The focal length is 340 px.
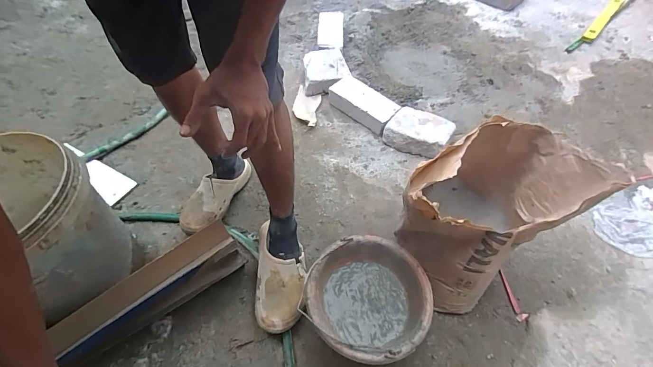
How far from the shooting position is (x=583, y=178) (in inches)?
26.83

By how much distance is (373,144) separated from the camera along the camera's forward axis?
45.17 inches

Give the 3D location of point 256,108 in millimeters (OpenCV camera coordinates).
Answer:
(-99, -105, 476)

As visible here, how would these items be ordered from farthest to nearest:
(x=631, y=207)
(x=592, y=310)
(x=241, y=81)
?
(x=631, y=207) > (x=592, y=310) > (x=241, y=81)

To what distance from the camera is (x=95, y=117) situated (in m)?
1.217

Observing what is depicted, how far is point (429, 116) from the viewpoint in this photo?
1138 mm

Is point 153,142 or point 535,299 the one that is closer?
point 535,299

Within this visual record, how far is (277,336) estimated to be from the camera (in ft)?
2.563

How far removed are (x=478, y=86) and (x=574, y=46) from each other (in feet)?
1.821

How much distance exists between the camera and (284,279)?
0.789m

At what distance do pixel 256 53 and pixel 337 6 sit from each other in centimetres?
146.8

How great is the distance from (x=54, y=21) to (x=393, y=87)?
1.506 meters

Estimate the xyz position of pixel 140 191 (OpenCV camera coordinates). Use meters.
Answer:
(-0.560, 0.024, 1.022)

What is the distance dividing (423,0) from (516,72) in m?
0.599

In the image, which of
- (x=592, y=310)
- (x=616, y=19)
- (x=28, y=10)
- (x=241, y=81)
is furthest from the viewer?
(x=616, y=19)

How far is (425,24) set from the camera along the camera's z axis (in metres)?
1.590

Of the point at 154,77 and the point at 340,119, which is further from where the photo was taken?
the point at 340,119

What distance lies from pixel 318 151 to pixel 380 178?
0.745ft

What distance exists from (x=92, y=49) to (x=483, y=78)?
5.445 ft

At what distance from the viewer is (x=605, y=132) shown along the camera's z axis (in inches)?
46.58

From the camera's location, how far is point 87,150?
1.087m

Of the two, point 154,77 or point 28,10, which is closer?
point 154,77

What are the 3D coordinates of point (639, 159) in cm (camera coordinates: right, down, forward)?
(101.2, -7.8, 109.8)
